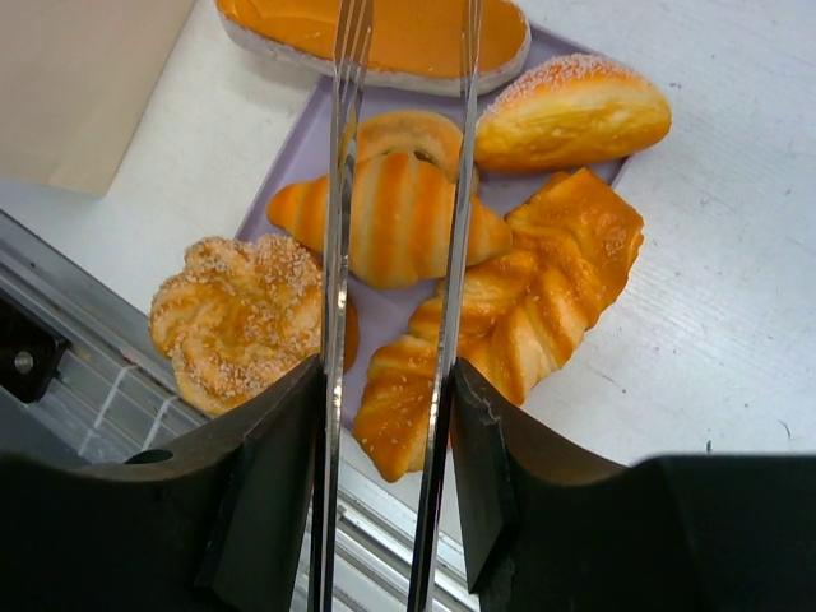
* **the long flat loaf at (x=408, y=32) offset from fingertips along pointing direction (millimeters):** 253
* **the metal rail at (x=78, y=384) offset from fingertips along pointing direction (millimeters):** 145
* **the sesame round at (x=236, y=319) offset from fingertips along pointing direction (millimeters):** 121
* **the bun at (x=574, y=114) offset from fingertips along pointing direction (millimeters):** 181
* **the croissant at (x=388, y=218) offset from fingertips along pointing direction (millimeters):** 132
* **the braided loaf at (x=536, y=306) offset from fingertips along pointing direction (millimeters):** 108
